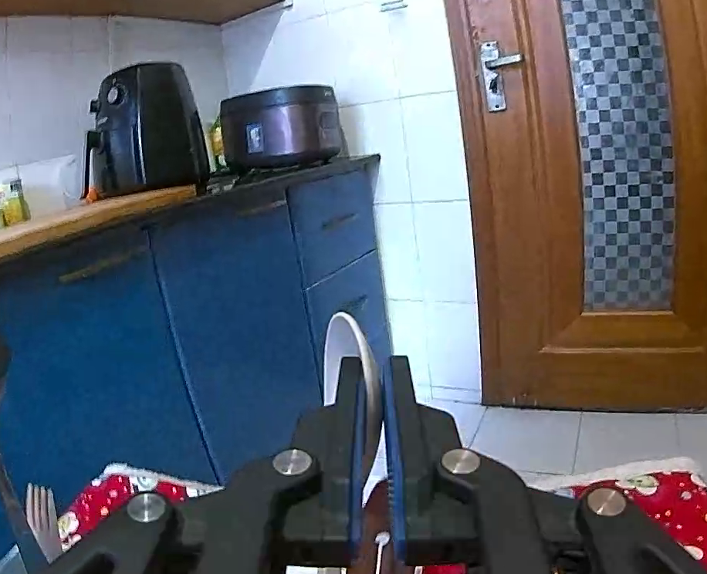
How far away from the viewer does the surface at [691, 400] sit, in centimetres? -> 107.5cm.
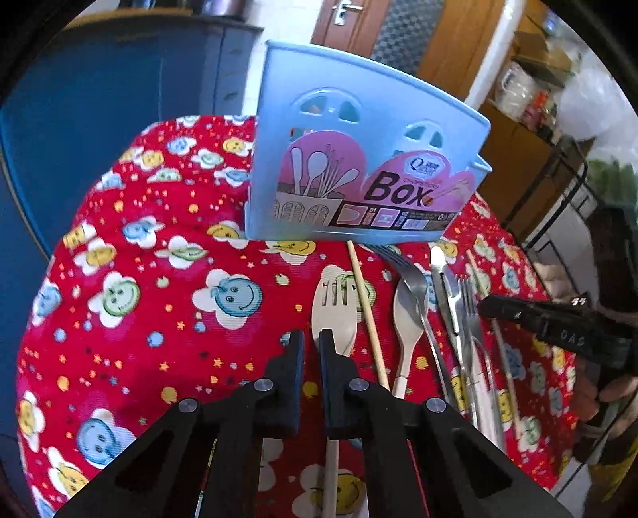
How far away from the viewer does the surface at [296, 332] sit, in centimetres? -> 11.2cm.
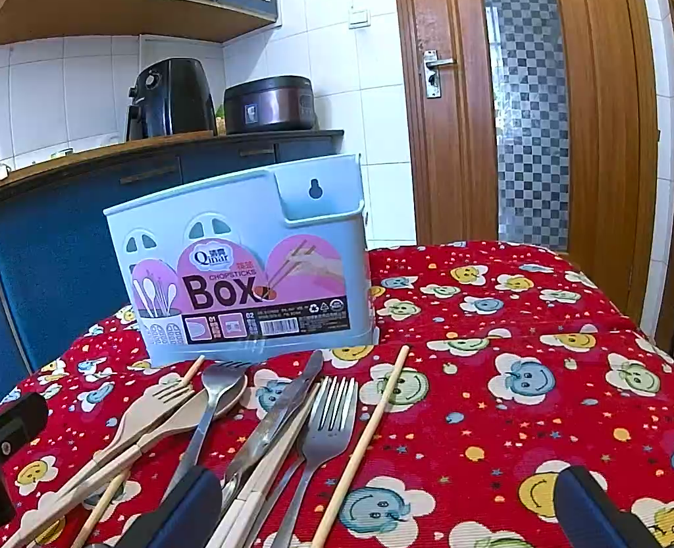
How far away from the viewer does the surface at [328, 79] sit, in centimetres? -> 144.1cm.
